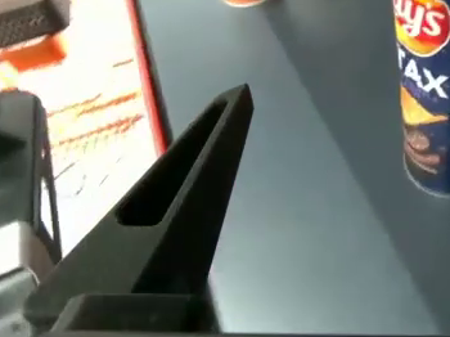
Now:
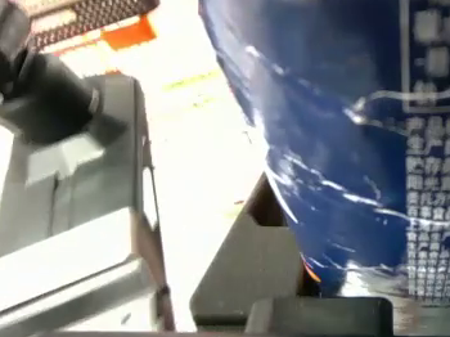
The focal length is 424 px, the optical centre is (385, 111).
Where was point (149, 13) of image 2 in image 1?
[57, 34]
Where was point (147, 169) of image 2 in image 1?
[44, 179]
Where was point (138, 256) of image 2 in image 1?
[24, 267]
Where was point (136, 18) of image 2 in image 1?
[42, 38]
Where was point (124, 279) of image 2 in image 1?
[14, 290]
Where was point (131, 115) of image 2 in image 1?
[30, 132]
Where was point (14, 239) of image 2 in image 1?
out of view
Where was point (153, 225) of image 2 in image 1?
[50, 237]
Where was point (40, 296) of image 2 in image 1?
out of view
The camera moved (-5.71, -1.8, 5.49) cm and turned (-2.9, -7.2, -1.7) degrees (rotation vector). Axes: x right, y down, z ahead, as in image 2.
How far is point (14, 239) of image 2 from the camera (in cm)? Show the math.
In image 1: out of view, so can't triangulate
Depth ≈ 39.6 cm
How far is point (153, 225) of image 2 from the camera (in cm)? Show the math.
In image 1: (50, 237)
Lens distortion: small
With the camera's turn undone = (50, 237) rotated by (2.9, 7.2, 1.7) degrees = (130, 196)
Parallax in y = 196 - 225 = -29 px
Pixels from centre = 196 - 111 = 85 px
Depth = (focal length × move down - pixels from centre × move ahead) / parallax = (424 × (-1.8) - 85 × 5.49) / (-29) = (-763.2 - 466.65) / (-29) = -1229.85 / (-29) = 42.4 cm
